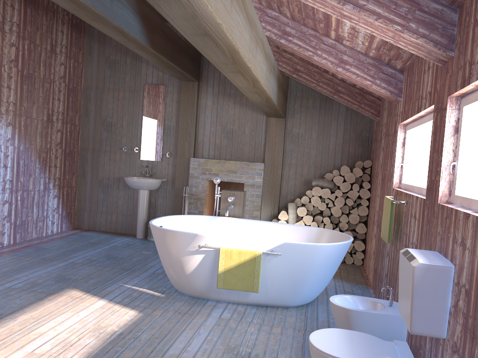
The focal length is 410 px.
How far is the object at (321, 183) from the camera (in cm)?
571.7
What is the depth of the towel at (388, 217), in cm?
342.6
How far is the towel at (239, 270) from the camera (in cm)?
355.6
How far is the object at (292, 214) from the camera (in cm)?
574.0
